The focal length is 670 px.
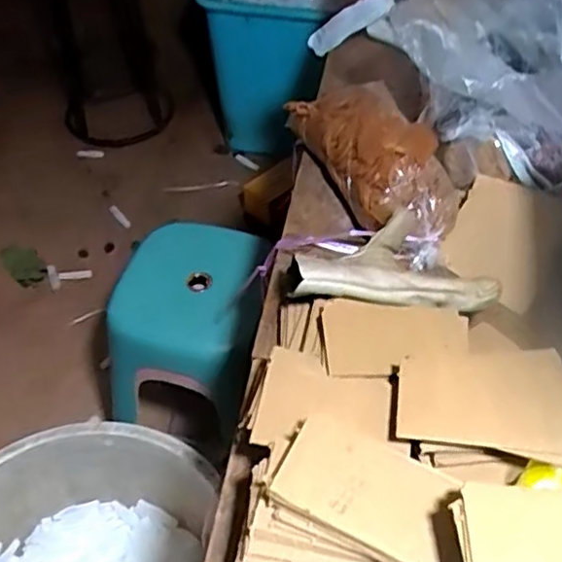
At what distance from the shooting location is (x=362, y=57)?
113.5cm

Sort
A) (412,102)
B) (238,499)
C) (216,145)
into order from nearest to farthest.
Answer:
(238,499), (412,102), (216,145)

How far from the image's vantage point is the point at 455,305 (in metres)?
0.693

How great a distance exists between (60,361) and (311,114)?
109.8 cm

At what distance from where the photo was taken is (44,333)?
177.2 centimetres

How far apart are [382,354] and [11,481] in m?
0.818

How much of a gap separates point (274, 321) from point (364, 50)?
0.614 m

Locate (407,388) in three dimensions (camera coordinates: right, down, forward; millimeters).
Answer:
(115, 97, 605)

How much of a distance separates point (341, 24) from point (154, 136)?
1200 mm

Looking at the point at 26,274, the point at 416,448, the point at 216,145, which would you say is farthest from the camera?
the point at 216,145

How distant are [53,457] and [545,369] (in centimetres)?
87.1

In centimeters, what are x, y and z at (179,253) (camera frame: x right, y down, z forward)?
(-18.9, -5.2, 123.9)

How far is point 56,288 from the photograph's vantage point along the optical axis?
187.2cm

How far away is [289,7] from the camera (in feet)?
6.282

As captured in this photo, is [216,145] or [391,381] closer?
[391,381]

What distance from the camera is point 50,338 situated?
1.755 m

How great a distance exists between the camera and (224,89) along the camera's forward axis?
2.186 m

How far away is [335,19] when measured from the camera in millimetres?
1147

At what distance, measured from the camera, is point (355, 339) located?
2.144 ft

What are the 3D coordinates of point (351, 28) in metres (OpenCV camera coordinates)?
(0.121, -0.433, 1.144)

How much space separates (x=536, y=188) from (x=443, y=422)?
41.9 centimetres
